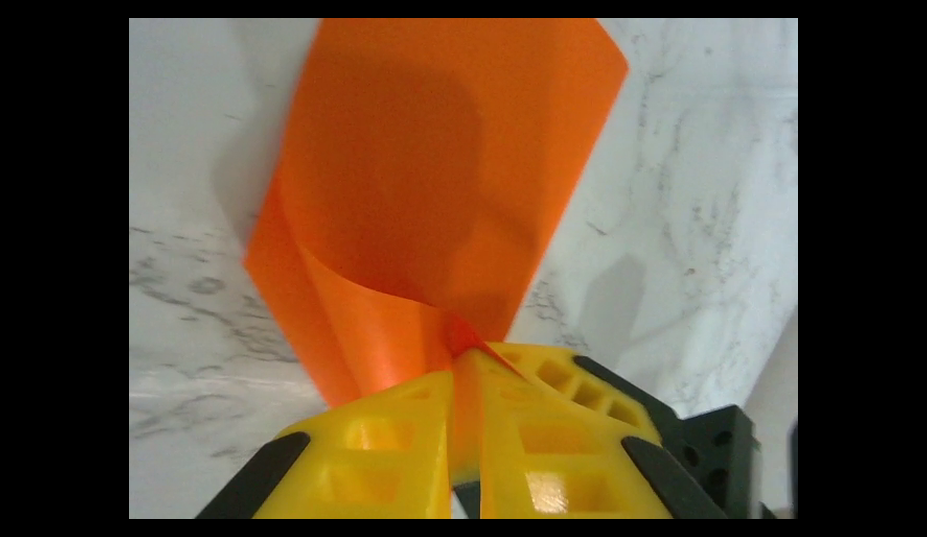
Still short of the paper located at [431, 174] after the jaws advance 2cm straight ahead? Yes
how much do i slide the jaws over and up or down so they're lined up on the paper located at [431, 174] Slide 1cm left and 4cm up.
